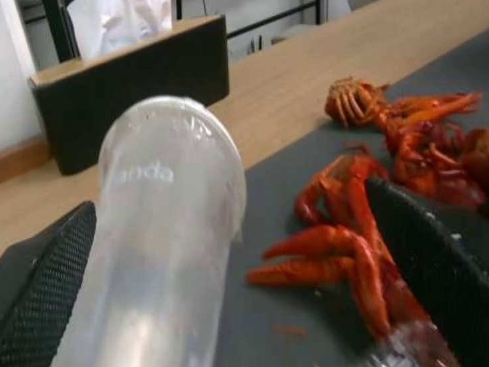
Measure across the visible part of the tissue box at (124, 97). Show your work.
True size ≈ 22.2 cm
Opposite edges: (44, 126), (227, 61)
Apparent size = √((227 − 44)² + (126 − 61)²) = 194 px
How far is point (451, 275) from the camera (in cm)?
8.0
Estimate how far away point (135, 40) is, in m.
0.395
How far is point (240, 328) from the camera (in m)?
0.178
